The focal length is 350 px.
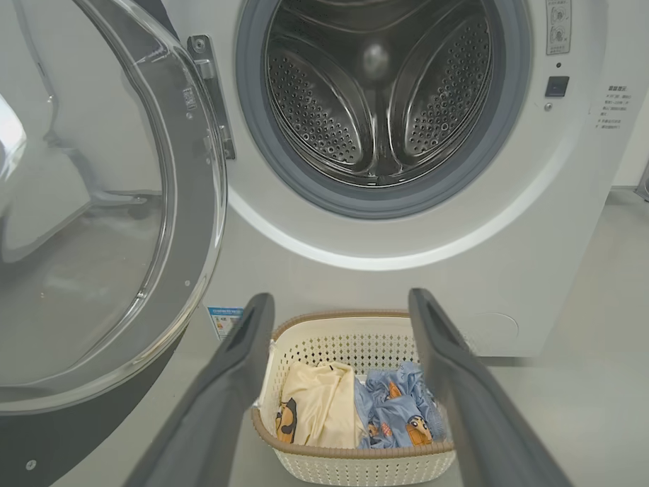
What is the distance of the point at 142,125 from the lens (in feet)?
0.920

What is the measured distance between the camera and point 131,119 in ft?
0.898

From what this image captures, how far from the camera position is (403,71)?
42.8 cm

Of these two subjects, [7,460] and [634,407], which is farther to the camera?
[634,407]

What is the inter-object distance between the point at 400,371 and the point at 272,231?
0.286 m

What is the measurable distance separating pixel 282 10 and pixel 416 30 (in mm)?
148

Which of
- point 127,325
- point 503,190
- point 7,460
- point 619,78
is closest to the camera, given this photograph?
point 7,460

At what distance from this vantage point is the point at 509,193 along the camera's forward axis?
0.459 meters

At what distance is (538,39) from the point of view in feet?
1.214

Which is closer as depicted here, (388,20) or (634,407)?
(388,20)

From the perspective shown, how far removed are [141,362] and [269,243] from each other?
31.9 cm

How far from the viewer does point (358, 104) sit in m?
0.454

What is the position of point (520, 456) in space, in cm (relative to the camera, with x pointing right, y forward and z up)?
(3.5, 5.9, -3.8)

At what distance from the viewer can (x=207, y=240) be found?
29.5cm

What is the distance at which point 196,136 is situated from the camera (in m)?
0.296

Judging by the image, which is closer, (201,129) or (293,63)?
(201,129)

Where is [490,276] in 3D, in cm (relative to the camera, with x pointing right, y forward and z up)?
(24.6, 50.9, -4.9)

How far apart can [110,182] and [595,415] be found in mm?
726

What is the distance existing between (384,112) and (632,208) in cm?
110.7

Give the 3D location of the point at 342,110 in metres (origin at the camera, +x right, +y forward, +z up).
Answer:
(0.024, 0.459, 0.172)

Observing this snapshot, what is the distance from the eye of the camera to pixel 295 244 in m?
0.525

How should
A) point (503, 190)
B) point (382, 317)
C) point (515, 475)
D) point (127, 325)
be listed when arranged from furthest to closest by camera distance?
point (382, 317), point (503, 190), point (127, 325), point (515, 475)

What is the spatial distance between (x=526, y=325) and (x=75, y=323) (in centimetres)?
59.8
